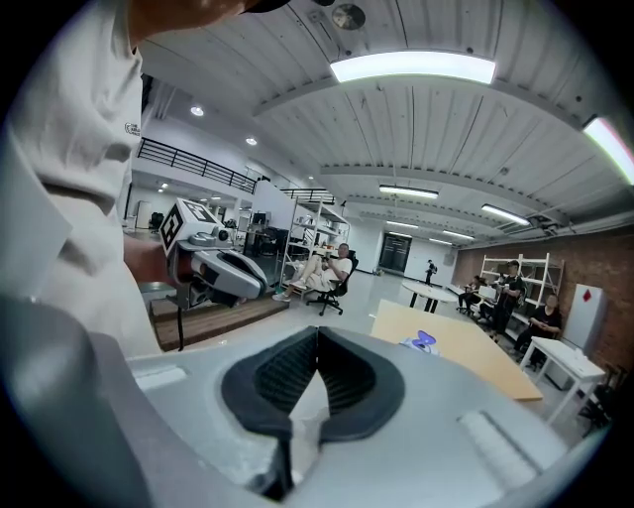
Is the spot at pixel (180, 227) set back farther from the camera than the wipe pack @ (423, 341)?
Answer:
No.
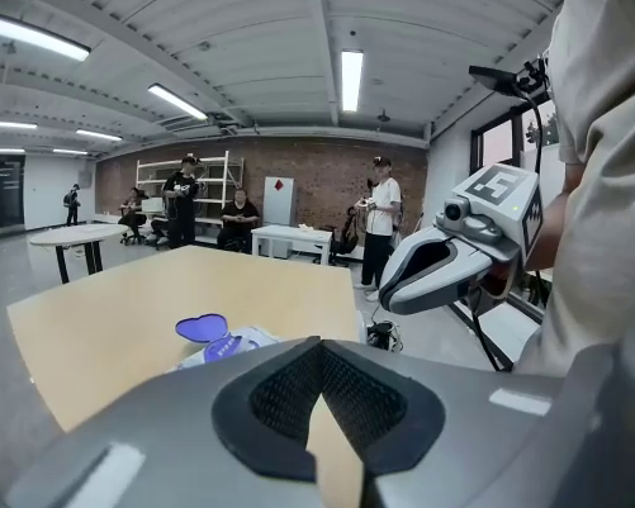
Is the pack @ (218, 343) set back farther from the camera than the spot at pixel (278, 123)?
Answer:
No.
